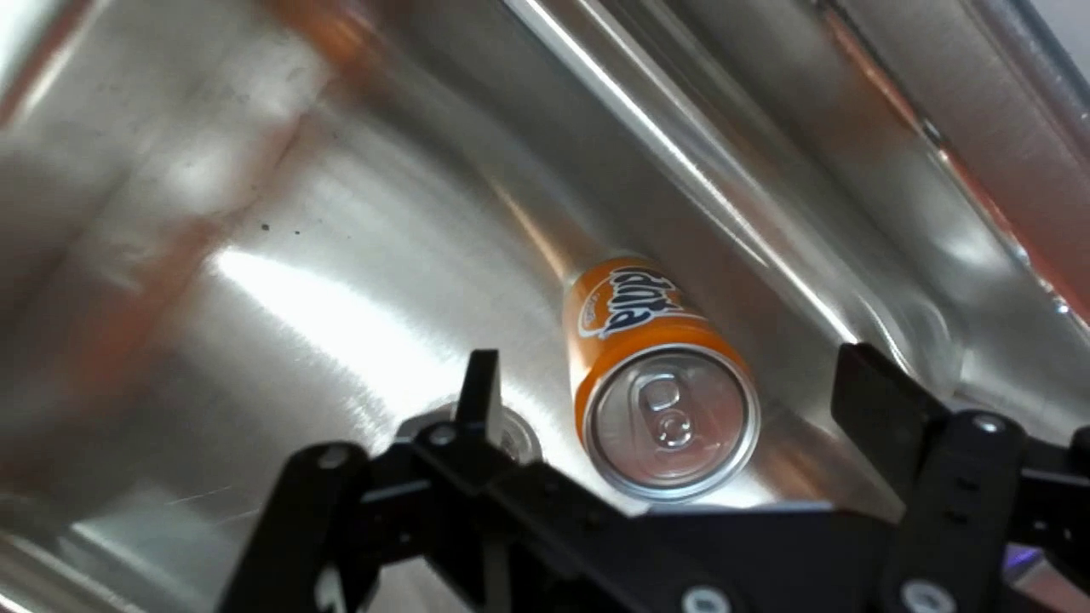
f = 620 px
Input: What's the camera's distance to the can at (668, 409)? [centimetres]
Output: 18 cm
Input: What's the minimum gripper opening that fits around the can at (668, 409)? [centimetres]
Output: 5 cm
